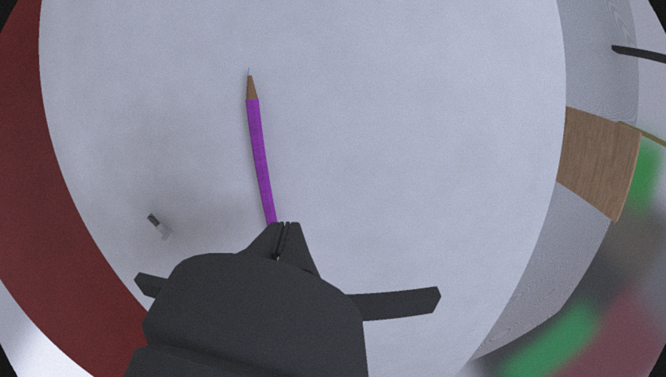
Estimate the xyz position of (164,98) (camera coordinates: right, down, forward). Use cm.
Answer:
(-12.8, -6.8, 13.1)

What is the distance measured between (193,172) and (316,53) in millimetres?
128

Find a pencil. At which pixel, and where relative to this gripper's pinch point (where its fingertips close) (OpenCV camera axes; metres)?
[259, 150], offset (-0.024, -0.045, 0.028)

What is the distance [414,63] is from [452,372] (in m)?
0.758

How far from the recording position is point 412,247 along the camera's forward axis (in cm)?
20.2

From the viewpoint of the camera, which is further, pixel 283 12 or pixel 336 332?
pixel 283 12

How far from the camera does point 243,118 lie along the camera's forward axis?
5.69 inches

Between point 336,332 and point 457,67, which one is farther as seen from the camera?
point 457,67

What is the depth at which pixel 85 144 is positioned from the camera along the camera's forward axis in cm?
13.5

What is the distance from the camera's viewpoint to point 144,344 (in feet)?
1.130

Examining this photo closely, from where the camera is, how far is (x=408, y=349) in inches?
12.20

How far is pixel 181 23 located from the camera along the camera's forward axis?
0.355 feet

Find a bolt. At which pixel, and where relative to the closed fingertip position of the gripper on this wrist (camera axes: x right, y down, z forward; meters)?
[160,227], offset (-0.137, 0.017, 0.052)

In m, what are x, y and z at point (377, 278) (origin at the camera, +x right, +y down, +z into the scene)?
(0.045, 0.091, 0.217)

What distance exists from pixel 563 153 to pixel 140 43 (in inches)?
73.40

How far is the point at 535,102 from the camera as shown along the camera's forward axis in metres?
0.143

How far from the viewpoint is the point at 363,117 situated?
14.9 centimetres

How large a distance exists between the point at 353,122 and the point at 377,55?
0.050 meters

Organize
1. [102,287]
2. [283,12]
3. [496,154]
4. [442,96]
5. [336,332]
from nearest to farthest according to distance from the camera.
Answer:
1. [336,332]
2. [283,12]
3. [442,96]
4. [496,154]
5. [102,287]
